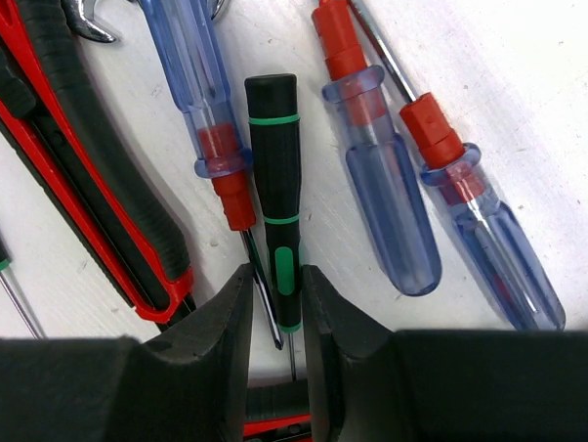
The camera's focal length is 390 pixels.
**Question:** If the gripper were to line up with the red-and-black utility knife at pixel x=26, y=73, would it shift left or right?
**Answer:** left

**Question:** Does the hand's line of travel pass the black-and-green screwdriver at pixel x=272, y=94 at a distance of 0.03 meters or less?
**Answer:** no

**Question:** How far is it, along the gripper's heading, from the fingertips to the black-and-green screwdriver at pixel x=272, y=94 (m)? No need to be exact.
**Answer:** ~0.02 meters

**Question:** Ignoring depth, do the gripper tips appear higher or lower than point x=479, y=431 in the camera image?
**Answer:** higher

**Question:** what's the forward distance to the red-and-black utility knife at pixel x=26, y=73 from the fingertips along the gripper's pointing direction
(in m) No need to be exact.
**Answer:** ~0.03 meters

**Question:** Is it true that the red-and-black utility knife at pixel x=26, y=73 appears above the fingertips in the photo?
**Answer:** yes

